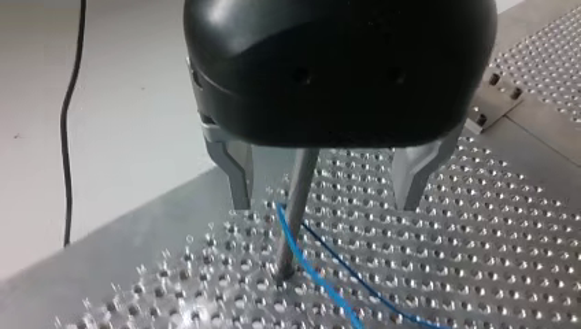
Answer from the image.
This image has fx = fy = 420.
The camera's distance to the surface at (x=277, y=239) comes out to three hundred thirty-four millimetres.
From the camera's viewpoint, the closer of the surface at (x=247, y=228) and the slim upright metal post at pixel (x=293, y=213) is the slim upright metal post at pixel (x=293, y=213).
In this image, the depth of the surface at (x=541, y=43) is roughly five hundred eighty-two millimetres.
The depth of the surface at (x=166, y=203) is three hundred forty-one millimetres.
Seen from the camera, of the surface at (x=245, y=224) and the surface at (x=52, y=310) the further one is the surface at (x=245, y=224).
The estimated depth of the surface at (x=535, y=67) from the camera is five hundred thirty-nine millimetres.
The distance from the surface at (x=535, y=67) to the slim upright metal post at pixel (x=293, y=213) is four hundred fifty-three millimetres.
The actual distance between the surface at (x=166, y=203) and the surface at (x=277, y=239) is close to ninety-six millimetres.
